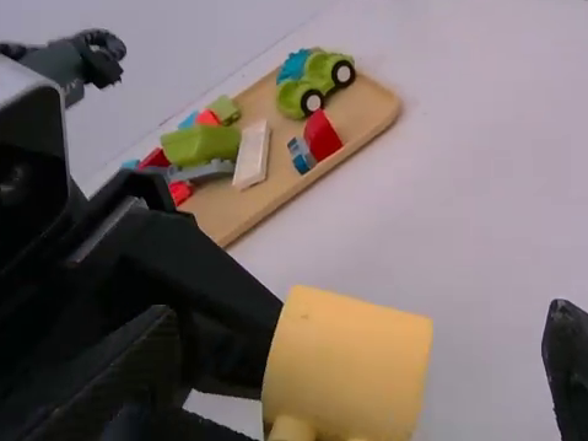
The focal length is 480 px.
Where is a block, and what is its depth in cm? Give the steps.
Position in the image: (349, 361)
Edge pixels: (268, 361), (423, 386)
Span in pixels = sqrt((423 - 268)^2 + (386 - 361)^2) = 157 px
Physical span ≈ 3.1 cm
Distance = focal length * physical span / span in pixels = 480 * 3.1 / 157 = 9.5 cm
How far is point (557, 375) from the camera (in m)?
0.088
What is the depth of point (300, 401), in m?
0.095
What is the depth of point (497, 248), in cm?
29.4
